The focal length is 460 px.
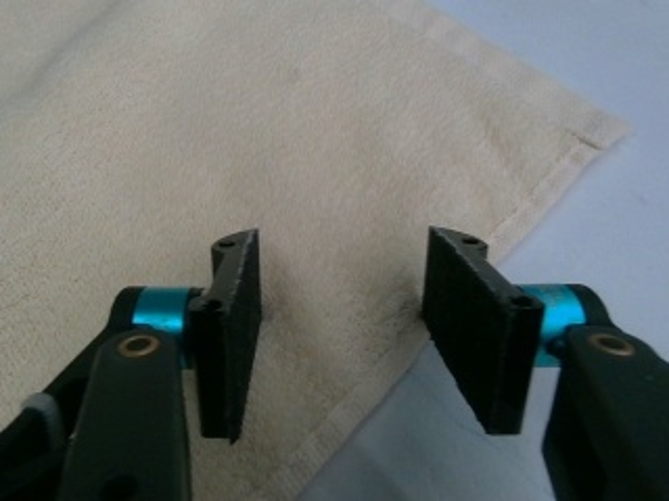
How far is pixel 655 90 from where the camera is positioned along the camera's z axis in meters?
0.147

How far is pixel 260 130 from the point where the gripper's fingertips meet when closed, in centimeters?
5.2

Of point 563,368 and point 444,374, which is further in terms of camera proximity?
point 444,374

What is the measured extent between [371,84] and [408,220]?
53 millimetres

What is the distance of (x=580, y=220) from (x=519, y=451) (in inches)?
2.43

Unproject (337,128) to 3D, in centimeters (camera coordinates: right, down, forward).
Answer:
(0.1, -3.6, 13.5)

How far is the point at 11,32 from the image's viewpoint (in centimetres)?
15.4

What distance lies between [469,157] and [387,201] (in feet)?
0.096

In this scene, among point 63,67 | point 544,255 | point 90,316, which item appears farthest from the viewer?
point 63,67

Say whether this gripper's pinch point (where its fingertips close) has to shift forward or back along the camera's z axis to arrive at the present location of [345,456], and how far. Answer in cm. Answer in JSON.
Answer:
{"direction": "back", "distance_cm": 2.0}

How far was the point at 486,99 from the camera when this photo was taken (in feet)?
0.470

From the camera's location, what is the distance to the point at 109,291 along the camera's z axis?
95mm

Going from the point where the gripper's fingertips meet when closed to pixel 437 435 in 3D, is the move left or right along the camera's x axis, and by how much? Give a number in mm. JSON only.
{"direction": "right", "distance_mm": 22}

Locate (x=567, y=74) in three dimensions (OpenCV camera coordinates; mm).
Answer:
(74, -56, 150)

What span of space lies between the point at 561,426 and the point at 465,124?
0.093m

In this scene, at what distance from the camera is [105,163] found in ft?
0.411

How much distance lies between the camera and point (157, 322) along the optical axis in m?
0.069

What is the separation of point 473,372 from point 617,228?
71mm

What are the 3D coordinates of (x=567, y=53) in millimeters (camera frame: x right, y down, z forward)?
(76, -65, 155)

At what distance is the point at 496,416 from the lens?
7.2 cm

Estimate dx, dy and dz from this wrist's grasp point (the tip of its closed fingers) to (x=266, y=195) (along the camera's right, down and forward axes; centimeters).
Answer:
(-1.8, -2.1, 0.8)

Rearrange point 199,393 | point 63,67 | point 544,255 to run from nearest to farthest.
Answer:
point 199,393 < point 544,255 < point 63,67

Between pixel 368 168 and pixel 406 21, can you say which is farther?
pixel 406 21

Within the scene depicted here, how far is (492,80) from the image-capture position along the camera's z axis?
148 millimetres

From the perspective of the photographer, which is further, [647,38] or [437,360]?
[647,38]

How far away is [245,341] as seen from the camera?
0.251ft

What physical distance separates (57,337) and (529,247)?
111 millimetres
